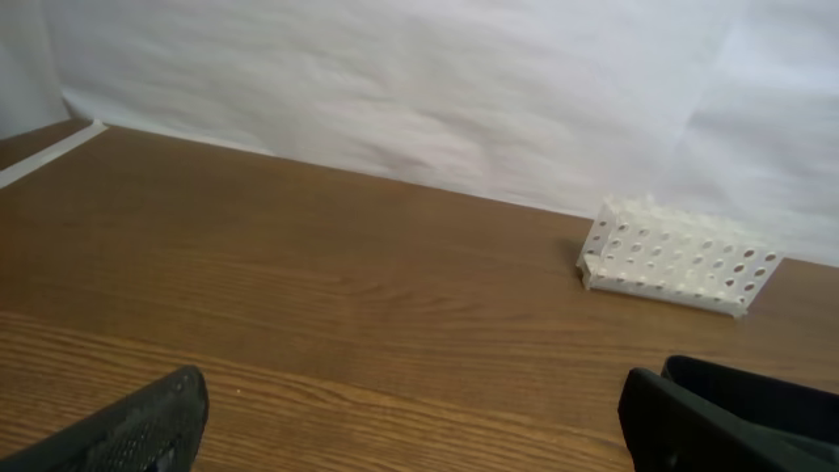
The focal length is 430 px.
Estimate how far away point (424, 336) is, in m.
0.368
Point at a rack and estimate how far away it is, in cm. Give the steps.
Pixel: (679, 256)
Endpoints: (671, 302), (689, 213)
Apparent span = √((689 − 671)² + (302 − 213)²) = 91 px
Actual span ≈ 10.0 cm
Depth = focal length × actual span / apparent span = 430 × 10.0 / 91 = 47.3 cm
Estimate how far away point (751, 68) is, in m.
0.523
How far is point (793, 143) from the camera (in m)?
0.556
